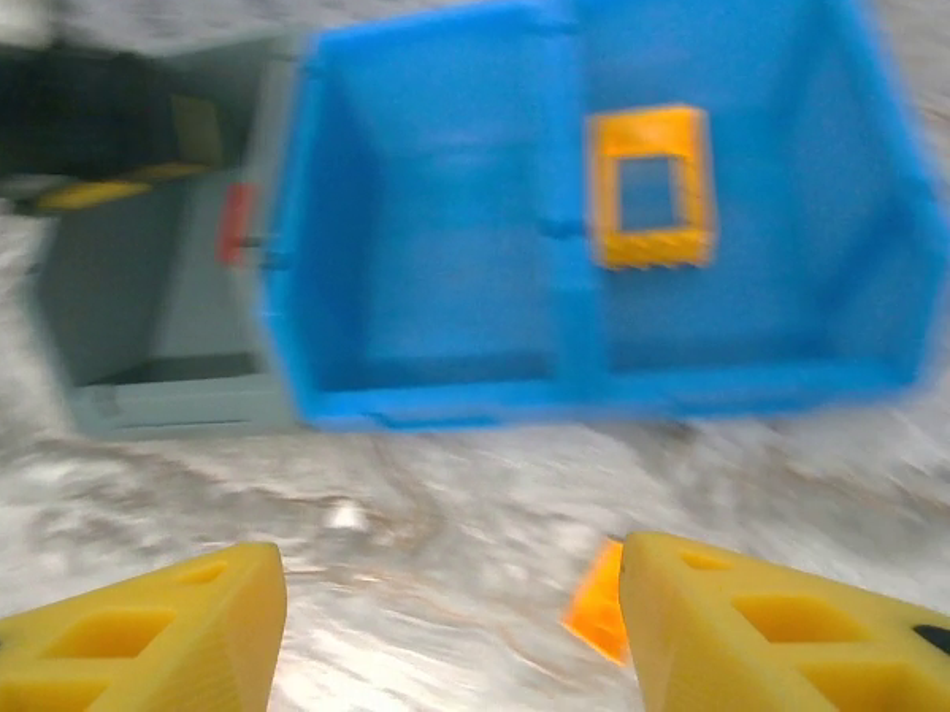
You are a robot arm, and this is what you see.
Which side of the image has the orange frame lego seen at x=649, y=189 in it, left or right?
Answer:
right
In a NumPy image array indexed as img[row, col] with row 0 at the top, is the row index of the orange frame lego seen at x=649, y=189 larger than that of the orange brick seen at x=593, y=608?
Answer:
no
